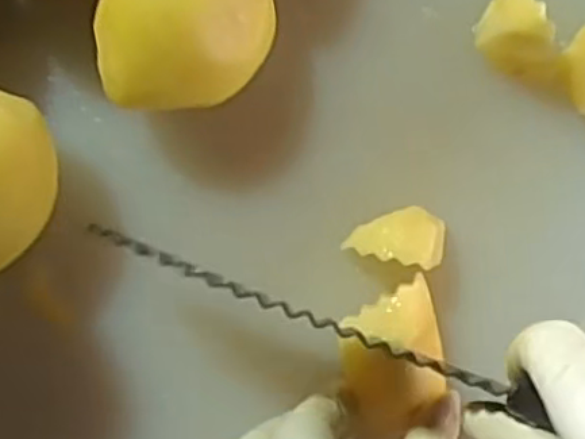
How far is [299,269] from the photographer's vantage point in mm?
325

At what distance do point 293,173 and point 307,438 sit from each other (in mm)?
103

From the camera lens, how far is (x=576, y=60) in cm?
29.7

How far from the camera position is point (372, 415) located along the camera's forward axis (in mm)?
306

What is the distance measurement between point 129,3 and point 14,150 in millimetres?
62

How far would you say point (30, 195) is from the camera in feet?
1.015

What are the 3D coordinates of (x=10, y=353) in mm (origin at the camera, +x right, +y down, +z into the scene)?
(-106, 52, 341)

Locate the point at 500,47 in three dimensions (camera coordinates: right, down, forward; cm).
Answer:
(7.6, -6.3, 30.6)

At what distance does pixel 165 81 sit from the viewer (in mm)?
291

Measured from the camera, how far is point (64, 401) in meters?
0.344

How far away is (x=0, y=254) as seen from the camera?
31.1 cm

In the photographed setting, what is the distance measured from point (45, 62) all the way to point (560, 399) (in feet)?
0.746

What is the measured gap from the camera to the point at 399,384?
11.75 inches

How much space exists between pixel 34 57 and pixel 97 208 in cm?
6.1

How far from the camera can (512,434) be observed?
248 mm

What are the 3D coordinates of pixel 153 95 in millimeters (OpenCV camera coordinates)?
(-45, -41, 297)
